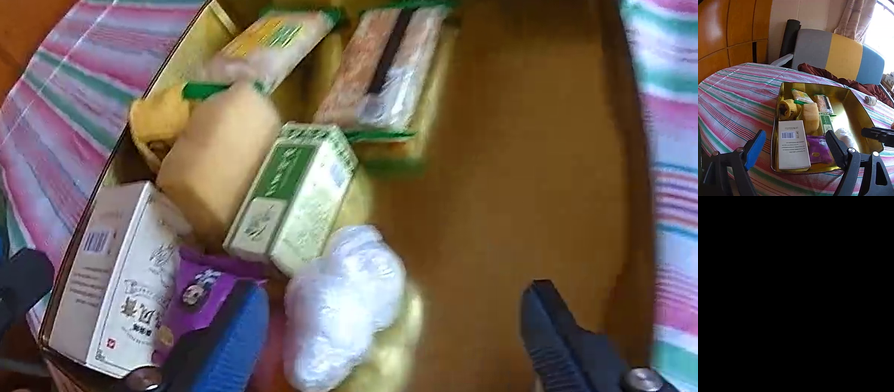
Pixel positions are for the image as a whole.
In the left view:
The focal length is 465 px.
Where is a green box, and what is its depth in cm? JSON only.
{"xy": [290, 201], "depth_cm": 19.7}
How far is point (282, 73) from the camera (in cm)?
25.3
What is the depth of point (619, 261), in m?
0.17
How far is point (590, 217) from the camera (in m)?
0.18
